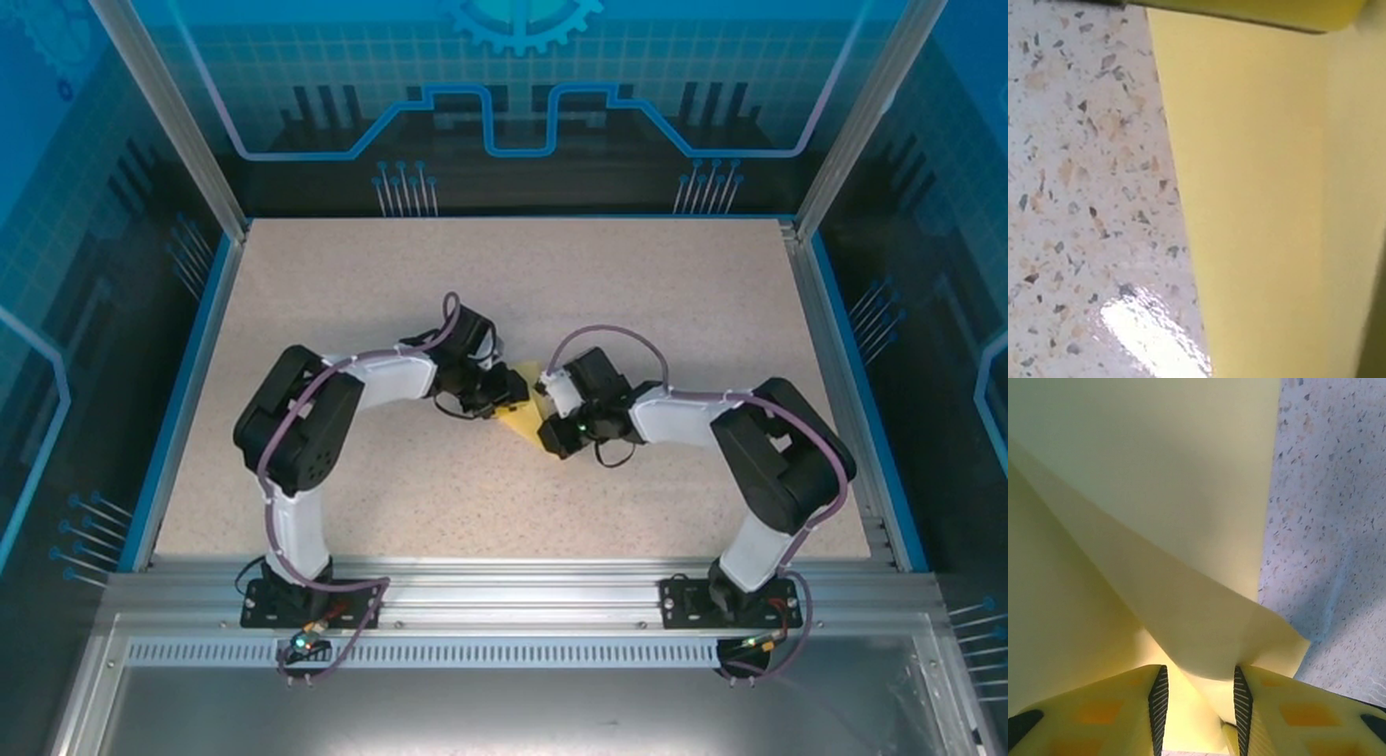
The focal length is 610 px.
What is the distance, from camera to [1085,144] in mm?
123

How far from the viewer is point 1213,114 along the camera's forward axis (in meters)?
0.107

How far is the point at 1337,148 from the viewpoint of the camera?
9.4cm

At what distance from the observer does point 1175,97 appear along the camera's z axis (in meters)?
0.112

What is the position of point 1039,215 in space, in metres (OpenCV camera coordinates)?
(-0.030, 0.005, 0.127)

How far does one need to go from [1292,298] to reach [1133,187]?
37 millimetres

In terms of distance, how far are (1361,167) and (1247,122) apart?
0.022m

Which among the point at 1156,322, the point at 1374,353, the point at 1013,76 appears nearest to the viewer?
the point at 1374,353

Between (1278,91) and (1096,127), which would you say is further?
(1096,127)

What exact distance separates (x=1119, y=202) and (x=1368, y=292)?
50mm

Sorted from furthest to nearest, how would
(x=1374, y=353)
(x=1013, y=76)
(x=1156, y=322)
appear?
(x=1013, y=76)
(x=1156, y=322)
(x=1374, y=353)

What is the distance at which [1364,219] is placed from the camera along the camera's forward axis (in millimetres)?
90

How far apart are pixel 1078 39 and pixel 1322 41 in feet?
0.170

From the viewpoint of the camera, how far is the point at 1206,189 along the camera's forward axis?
10.7 centimetres

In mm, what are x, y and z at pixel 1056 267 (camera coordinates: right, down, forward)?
(-27, 15, 123)

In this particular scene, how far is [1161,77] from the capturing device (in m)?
0.115

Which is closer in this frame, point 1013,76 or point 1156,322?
point 1156,322

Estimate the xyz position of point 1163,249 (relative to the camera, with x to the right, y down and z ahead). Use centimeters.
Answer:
(-0.6, 1.1, 11.1)

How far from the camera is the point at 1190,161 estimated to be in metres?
0.109

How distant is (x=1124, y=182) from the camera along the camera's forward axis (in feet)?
0.384

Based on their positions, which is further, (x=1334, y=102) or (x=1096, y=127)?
(x=1096, y=127)

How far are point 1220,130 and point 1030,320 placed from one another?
0.055m
